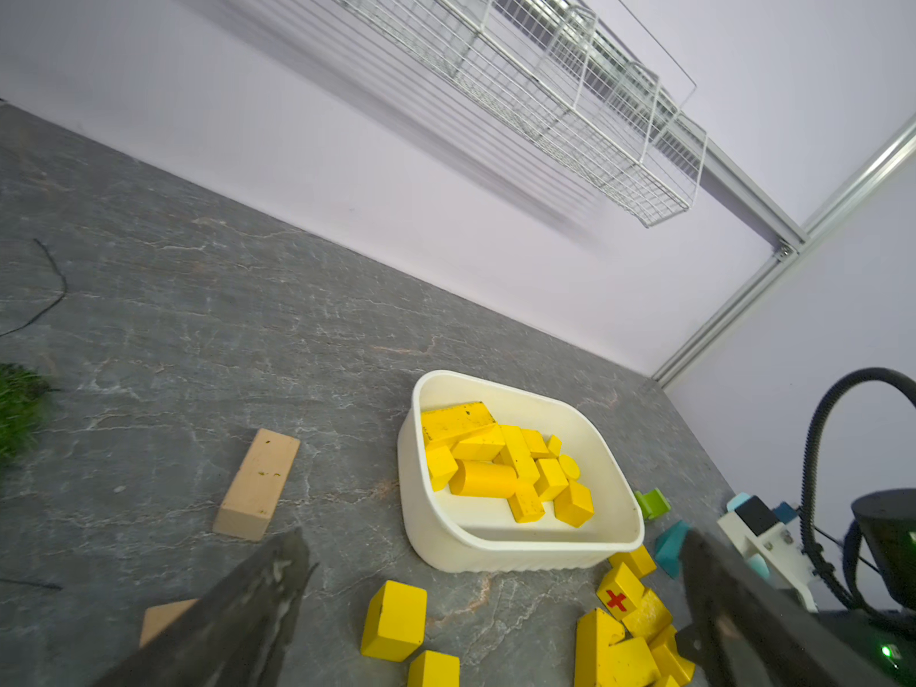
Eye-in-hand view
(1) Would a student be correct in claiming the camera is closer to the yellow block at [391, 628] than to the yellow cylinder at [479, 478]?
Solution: Yes.
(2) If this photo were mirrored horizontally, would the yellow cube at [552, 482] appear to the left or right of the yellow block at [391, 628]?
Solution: Left.
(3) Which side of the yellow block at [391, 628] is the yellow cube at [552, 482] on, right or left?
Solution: Right.
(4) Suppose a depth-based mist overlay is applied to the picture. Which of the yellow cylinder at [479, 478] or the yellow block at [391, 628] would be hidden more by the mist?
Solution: The yellow cylinder.
